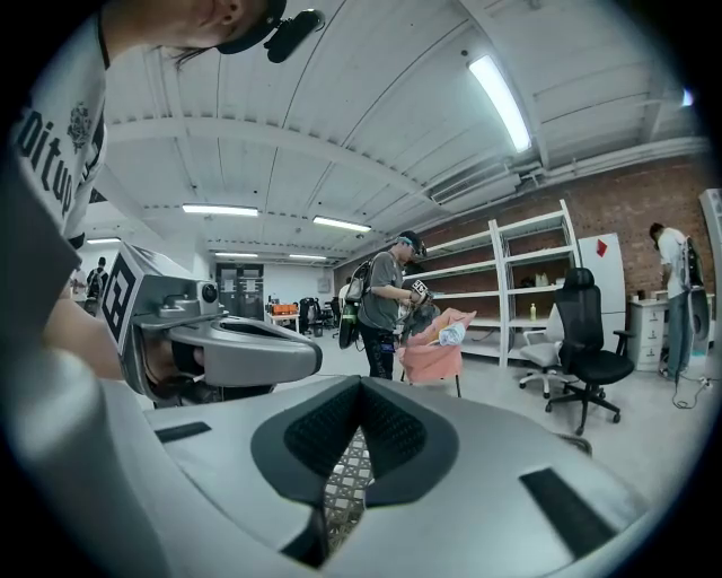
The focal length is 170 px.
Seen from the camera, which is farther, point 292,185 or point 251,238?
point 251,238

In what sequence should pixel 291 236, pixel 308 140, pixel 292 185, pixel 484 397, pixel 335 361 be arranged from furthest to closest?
pixel 291 236 > pixel 335 361 > pixel 292 185 > pixel 308 140 > pixel 484 397

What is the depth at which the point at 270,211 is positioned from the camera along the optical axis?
2655mm

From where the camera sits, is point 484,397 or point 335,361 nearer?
point 484,397

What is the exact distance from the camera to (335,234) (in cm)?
393.1

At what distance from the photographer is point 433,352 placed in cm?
122.7

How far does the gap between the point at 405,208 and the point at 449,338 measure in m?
2.47

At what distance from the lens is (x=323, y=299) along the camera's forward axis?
16.631ft

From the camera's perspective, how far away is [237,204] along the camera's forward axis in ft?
7.37

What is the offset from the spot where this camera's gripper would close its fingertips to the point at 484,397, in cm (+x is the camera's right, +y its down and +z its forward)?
(108.7, 92.4, 103.9)

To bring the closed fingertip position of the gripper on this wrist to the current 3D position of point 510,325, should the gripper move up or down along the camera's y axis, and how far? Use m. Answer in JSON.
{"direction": "down", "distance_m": 0.397}

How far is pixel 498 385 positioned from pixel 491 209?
245.2 cm

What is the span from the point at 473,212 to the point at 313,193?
2.60 metres

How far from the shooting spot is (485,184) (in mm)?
1751

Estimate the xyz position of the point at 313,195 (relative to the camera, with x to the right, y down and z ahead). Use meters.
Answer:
(-0.755, -1.410, 2.385)

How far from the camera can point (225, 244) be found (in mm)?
3592

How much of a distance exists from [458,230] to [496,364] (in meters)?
2.16

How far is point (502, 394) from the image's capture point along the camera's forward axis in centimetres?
110.2

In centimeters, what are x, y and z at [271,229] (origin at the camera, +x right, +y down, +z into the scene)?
(-197.0, -125.0, 333.5)

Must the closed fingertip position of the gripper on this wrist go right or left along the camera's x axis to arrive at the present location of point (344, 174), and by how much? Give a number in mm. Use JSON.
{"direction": "left", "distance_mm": 219}

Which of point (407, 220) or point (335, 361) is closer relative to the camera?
point (335, 361)

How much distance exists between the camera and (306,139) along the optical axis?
131.0 cm

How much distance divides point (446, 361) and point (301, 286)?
14.435 feet

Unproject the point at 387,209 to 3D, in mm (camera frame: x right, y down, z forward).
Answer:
(461, -1404, 2888)

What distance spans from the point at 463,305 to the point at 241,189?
3.81 m

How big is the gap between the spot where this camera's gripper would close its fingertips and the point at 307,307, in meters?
4.29

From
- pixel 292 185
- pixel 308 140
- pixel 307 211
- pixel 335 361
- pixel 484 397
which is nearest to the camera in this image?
pixel 484 397
